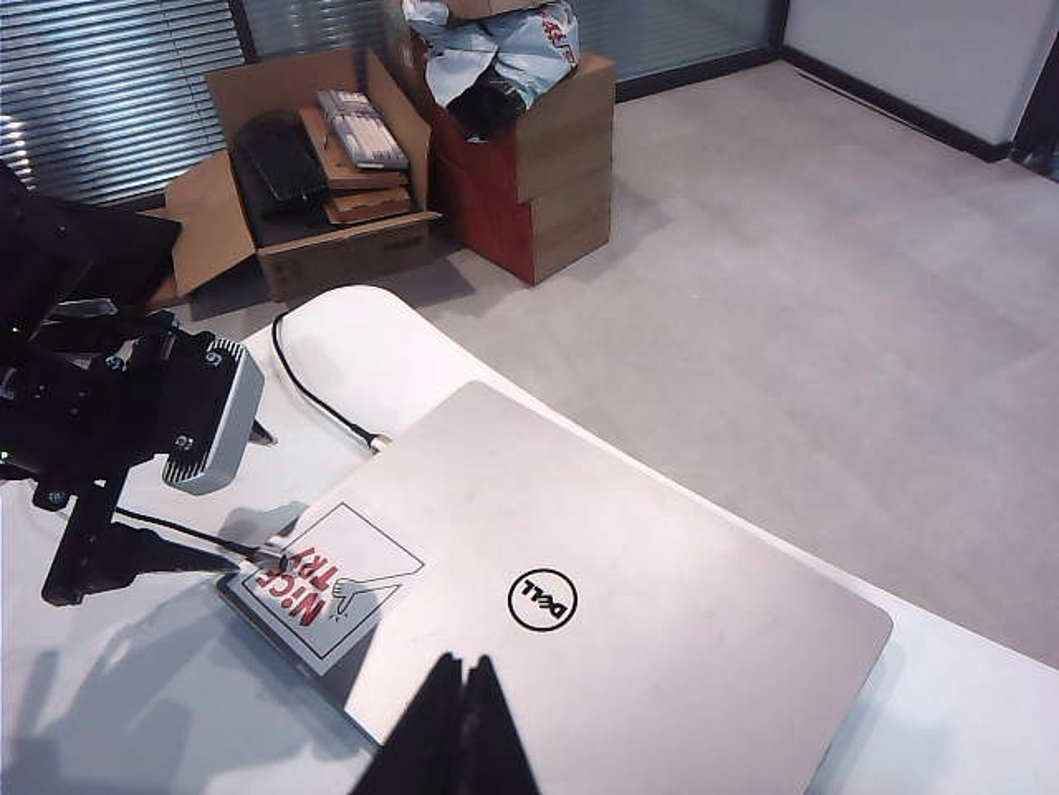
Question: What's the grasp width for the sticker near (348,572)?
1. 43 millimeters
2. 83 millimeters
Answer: 2. 83 millimeters

